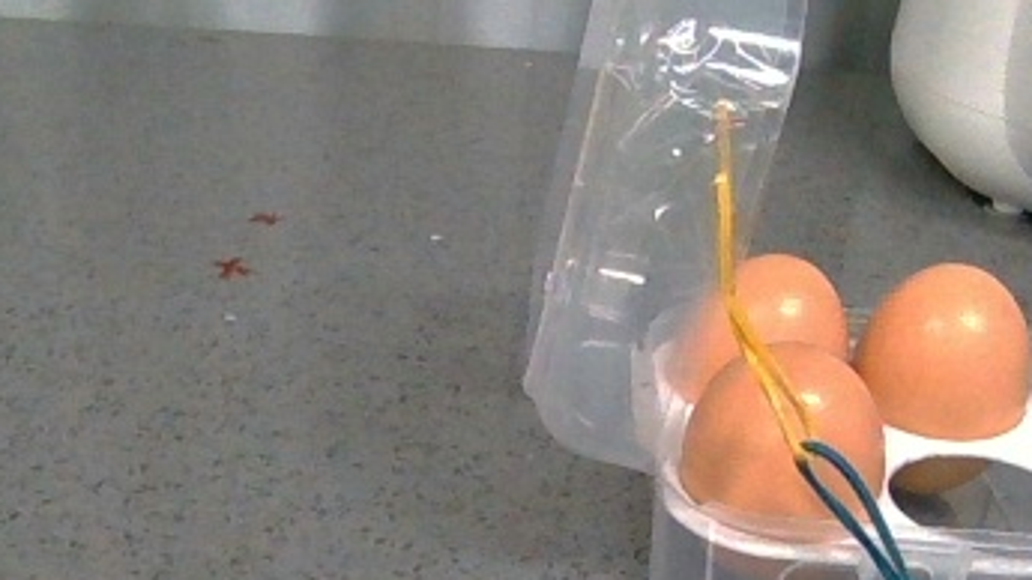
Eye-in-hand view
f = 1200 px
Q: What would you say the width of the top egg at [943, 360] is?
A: 4.0 centimetres
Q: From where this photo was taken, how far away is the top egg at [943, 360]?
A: 28.4 centimetres
